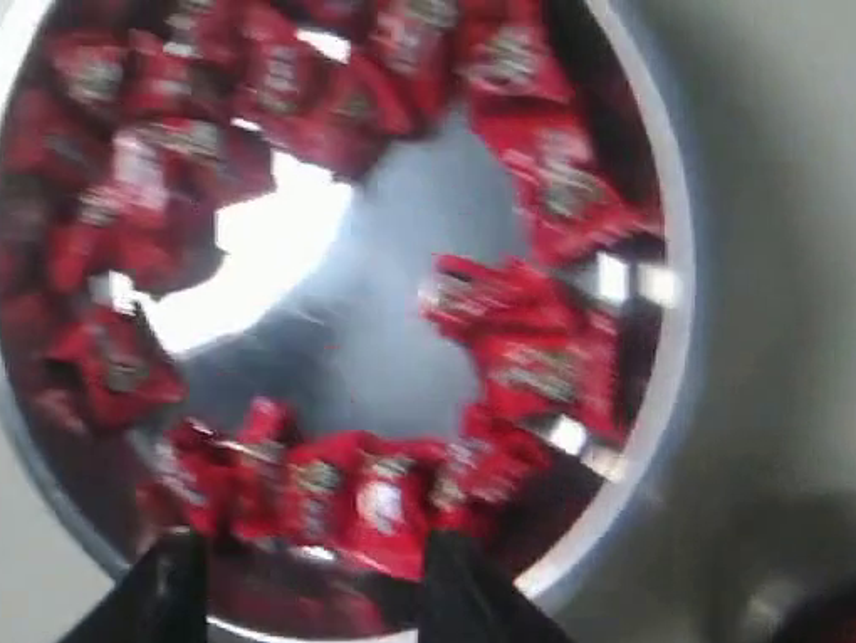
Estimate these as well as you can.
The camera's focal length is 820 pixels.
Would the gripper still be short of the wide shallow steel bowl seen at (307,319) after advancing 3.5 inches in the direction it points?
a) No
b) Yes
b) Yes
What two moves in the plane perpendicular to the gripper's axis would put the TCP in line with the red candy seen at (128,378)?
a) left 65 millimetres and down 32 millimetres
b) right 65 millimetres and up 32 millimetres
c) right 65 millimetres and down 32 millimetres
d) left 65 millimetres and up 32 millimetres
a) left 65 millimetres and down 32 millimetres
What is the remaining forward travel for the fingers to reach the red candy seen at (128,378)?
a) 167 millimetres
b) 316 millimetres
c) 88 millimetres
a) 167 millimetres
